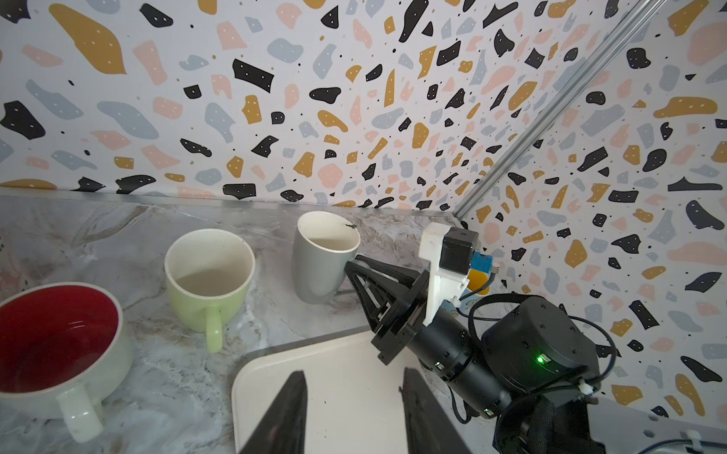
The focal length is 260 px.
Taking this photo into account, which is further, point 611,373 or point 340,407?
point 611,373

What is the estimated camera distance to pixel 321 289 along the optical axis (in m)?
0.33

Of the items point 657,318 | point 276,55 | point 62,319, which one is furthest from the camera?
point 657,318

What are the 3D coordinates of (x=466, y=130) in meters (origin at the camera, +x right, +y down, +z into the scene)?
(0.240, -0.211, 0.620)

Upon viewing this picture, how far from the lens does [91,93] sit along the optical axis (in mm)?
298

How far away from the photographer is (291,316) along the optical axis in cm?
37.3

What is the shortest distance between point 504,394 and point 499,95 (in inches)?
21.99

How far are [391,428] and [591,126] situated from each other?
748mm

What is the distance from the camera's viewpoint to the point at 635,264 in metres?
0.57

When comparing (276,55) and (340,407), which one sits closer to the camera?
(340,407)

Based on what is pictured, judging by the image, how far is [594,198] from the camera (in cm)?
62.3

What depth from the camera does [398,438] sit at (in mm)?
333

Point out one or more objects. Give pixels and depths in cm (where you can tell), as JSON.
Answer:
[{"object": "green mug", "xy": [208, 276]}, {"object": "red-lined mug", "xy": [52, 335], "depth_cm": 23.2}]

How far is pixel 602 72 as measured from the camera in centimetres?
62.0

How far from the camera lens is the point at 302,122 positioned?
17.18 inches

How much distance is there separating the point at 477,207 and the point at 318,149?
0.57 meters

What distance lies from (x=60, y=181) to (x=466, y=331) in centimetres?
55.0

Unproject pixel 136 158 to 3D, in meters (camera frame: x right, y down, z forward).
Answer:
(-0.325, -0.092, 0.366)
